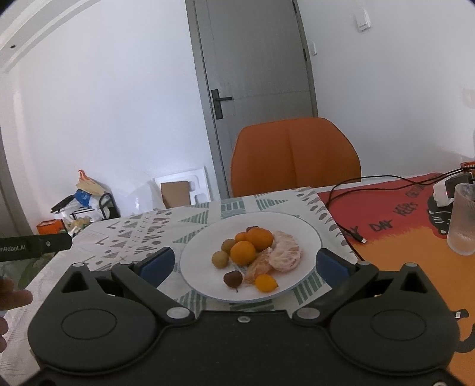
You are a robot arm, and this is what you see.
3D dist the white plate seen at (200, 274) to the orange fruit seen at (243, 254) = 6.9 cm
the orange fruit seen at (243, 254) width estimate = 3.8 cm
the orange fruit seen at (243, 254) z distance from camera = 31.7 cm
